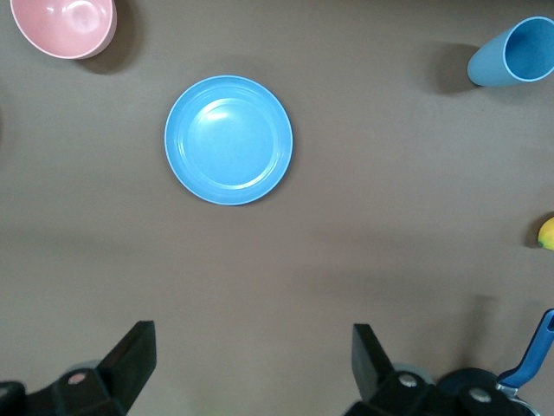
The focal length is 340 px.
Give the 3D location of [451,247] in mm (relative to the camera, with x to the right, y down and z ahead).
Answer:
(303, 67, 587)

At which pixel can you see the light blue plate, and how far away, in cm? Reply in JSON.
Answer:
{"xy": [229, 139], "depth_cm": 53.8}

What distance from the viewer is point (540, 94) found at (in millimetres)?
540

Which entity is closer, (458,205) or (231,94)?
(231,94)

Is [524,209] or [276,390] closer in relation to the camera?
[524,209]

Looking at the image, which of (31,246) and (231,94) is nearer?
(231,94)

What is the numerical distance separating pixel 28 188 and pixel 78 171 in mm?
91

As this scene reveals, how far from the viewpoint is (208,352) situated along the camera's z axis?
0.616 meters

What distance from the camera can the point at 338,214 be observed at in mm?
571

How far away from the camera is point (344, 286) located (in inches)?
23.47

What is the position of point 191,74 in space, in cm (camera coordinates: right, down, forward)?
(-13.7, -21.2, 52.2)

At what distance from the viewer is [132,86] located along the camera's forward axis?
52.4 cm

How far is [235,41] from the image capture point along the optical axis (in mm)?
514

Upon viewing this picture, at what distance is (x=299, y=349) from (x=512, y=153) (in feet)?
1.653

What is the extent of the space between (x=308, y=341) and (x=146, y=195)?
38.7 cm

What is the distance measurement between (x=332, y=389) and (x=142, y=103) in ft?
2.015

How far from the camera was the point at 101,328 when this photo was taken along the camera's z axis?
23.73 inches

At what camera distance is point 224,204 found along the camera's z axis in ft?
1.788
